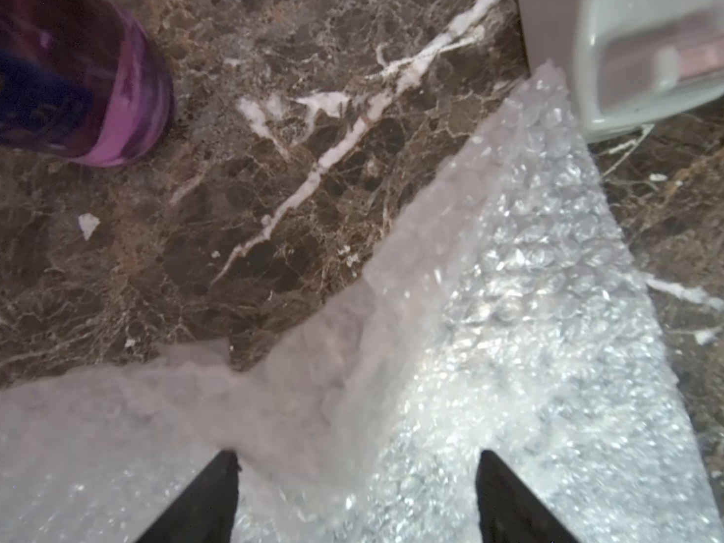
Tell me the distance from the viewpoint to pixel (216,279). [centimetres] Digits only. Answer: 14.4
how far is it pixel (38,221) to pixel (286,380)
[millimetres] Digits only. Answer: 125
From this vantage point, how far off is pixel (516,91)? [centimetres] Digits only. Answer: 13.3
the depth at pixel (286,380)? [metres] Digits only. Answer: 0.152
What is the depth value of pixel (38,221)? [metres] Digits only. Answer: 0.140
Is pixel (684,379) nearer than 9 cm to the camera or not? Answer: No.
